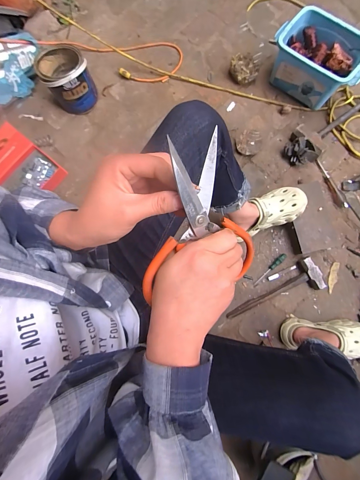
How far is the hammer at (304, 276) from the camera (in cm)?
73.3
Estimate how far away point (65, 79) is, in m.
0.783
